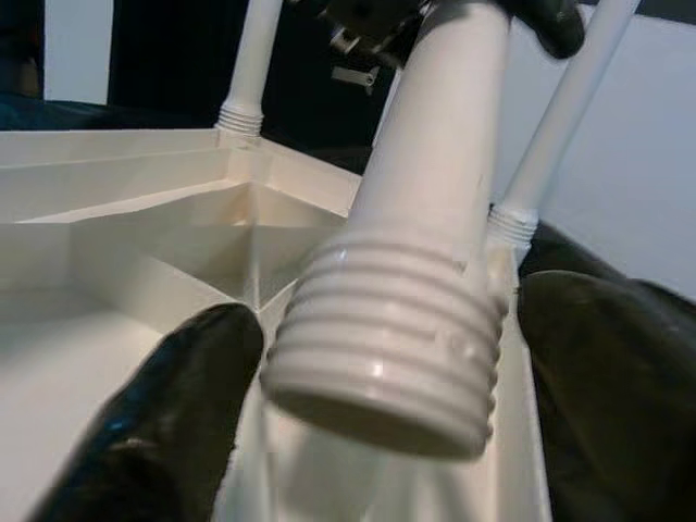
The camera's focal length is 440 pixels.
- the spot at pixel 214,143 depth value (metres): 0.490
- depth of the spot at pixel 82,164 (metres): 0.298
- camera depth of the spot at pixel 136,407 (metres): 0.063
